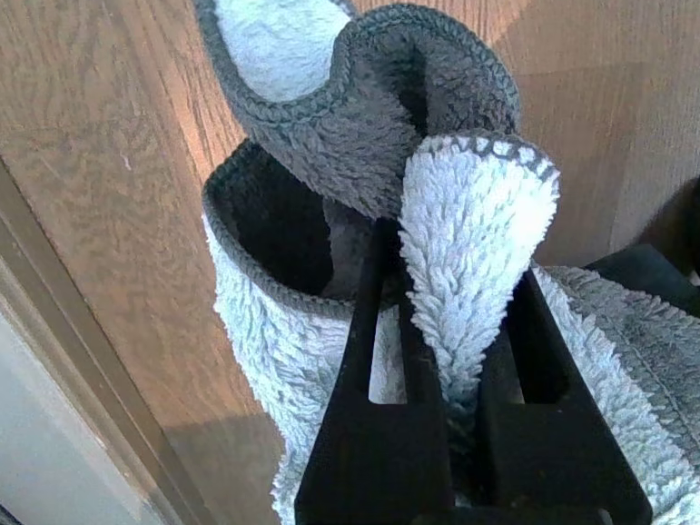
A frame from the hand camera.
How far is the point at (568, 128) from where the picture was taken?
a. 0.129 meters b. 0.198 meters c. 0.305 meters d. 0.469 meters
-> d
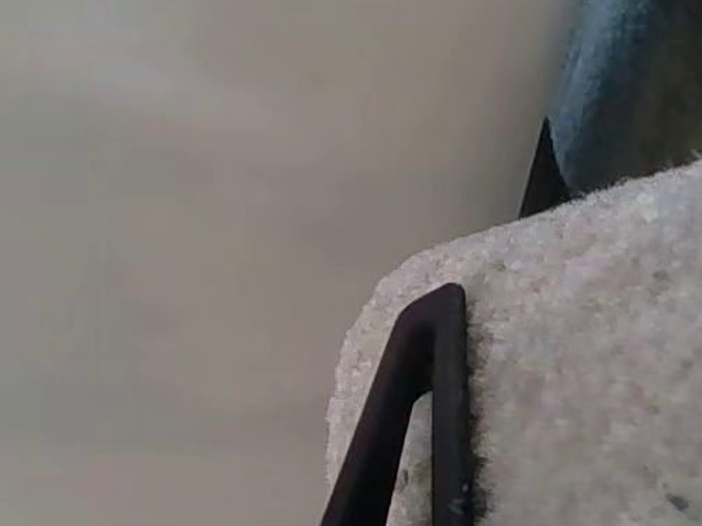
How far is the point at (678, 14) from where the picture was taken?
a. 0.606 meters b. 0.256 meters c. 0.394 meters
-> c
